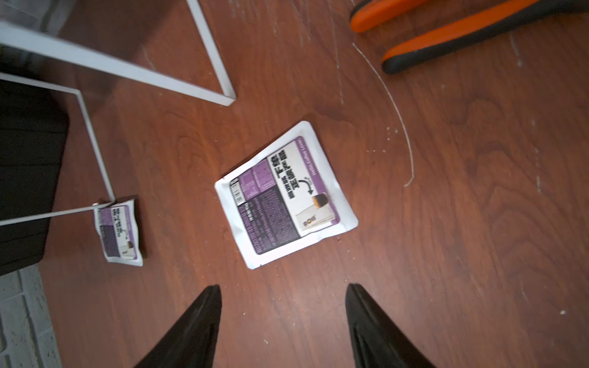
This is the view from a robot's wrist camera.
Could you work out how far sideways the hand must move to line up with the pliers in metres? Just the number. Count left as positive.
-0.127

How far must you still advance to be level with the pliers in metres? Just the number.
0.079

